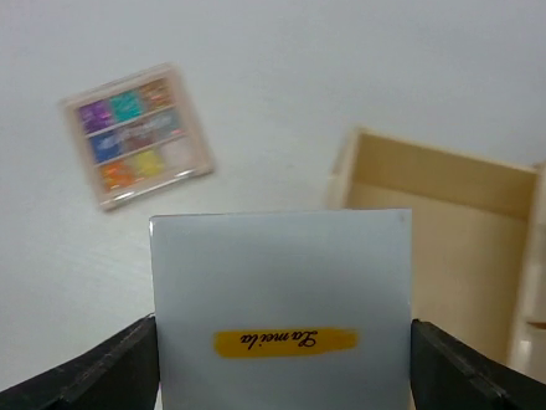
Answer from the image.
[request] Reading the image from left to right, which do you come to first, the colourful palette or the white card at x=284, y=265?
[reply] the colourful palette
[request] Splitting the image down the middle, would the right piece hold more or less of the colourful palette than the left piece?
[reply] less
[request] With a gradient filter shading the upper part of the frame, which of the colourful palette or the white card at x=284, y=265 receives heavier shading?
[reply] the colourful palette
